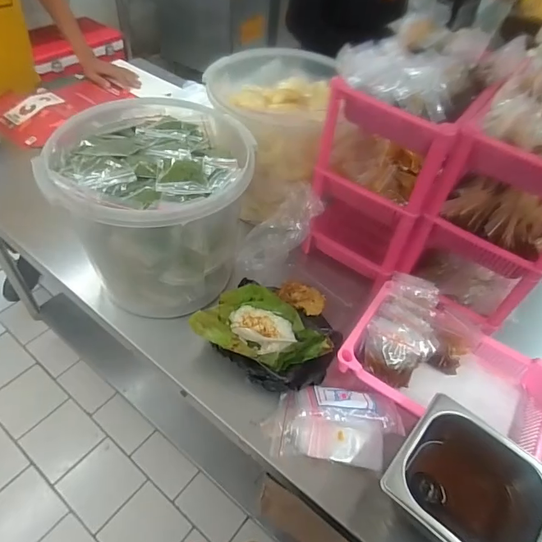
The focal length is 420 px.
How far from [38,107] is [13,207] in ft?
0.830

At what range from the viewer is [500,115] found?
0.525 metres

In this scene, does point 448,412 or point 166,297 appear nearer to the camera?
point 448,412

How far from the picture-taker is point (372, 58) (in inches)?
24.90

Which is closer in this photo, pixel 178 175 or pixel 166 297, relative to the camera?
pixel 178 175

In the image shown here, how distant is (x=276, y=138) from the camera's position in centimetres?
73.7

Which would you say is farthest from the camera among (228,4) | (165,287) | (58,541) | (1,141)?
(228,4)

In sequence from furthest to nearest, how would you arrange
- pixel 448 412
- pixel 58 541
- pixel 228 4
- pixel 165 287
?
pixel 228 4 > pixel 58 541 > pixel 165 287 > pixel 448 412

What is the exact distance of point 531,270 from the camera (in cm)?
58.4

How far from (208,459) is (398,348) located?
2.611 feet

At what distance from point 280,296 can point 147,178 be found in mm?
302

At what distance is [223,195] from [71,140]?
257 mm

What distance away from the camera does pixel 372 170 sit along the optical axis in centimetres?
68.8

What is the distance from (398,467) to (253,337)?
0.286 meters

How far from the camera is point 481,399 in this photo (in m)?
0.681

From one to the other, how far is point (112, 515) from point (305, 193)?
1.068 m

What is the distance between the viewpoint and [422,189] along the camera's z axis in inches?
24.35

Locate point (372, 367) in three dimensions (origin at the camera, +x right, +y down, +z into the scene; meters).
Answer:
(0.157, 0.150, 0.654)

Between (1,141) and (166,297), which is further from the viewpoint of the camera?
(1,141)

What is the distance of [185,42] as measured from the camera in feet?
7.511

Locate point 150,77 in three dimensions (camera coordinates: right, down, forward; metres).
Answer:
(-0.346, -0.555, 1.207)

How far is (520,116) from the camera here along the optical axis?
51.1 centimetres

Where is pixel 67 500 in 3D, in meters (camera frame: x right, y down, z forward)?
(-0.579, 0.653, 1.201)
